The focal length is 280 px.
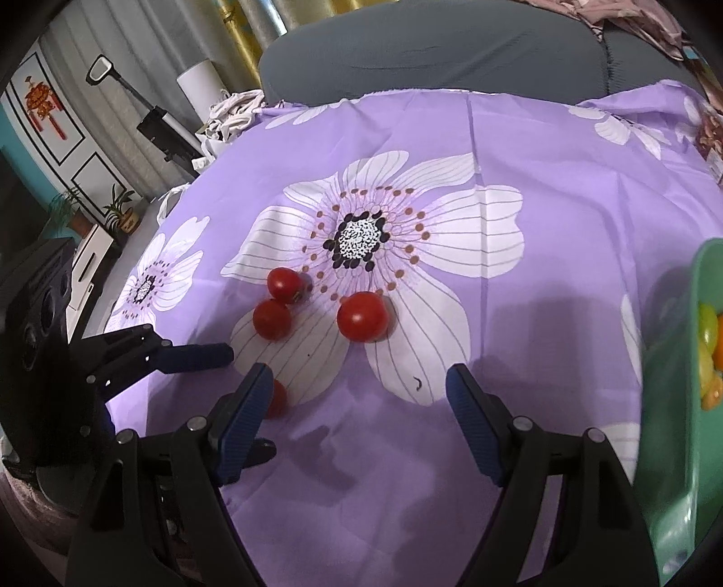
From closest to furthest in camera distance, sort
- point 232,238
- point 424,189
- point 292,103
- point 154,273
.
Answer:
point 424,189, point 232,238, point 154,273, point 292,103

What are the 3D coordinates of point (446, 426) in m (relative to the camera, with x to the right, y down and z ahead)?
(0.044, 0.069, 0.130)

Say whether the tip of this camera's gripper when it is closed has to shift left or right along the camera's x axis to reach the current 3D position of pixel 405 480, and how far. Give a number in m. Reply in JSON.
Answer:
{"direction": "right", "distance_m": 0.021}

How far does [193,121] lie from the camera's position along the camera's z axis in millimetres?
1035

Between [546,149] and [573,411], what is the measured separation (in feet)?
0.884

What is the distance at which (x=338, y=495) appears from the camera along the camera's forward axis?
125 mm

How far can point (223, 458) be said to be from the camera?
63mm

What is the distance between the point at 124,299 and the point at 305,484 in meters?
0.387

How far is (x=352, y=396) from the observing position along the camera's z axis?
0.523 feet

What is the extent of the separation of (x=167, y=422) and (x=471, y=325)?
0.758 ft

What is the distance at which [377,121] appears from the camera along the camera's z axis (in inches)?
13.19

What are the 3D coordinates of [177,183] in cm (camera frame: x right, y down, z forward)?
(-132.7, -80.4, 154.1)

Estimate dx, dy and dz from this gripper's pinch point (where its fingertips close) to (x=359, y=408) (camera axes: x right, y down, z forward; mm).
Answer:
(-4, 30, 25)

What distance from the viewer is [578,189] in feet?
0.591

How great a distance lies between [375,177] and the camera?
0.227 meters

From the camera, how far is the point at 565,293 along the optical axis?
130 mm

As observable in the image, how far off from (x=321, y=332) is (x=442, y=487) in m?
0.127

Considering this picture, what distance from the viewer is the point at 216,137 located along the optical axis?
0.569 metres

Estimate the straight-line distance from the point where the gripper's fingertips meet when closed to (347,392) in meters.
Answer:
0.041

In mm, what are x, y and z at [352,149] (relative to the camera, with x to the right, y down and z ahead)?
(-13, -167, 286)

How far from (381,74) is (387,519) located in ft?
2.068

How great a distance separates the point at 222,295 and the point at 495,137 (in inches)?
12.75

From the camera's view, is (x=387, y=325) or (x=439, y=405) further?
(x=387, y=325)

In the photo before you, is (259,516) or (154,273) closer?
(259,516)

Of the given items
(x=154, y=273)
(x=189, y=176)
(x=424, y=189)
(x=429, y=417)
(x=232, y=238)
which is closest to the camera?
(x=429, y=417)

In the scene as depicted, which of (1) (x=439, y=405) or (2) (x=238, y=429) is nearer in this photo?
(2) (x=238, y=429)

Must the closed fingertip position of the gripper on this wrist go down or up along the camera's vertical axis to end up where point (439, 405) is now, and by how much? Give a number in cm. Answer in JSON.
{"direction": "down", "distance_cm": 2.3}
